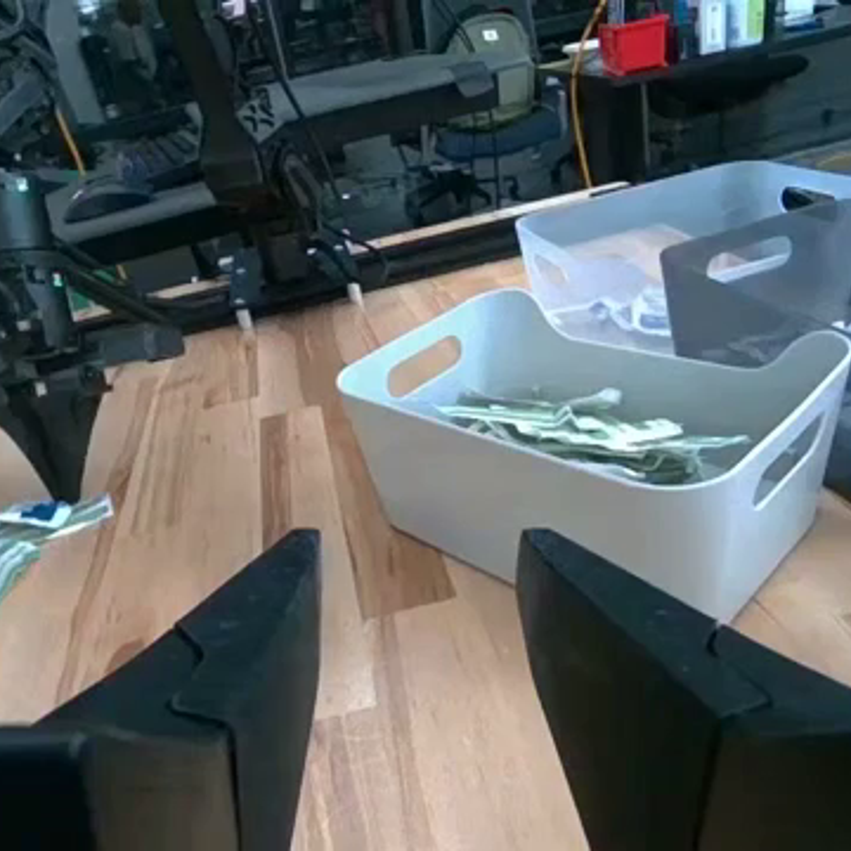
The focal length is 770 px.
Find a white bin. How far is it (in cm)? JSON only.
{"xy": [703, 535], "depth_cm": 26.1}
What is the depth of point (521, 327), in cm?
44.1
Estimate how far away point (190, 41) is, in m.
0.610
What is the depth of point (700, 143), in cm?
340.7
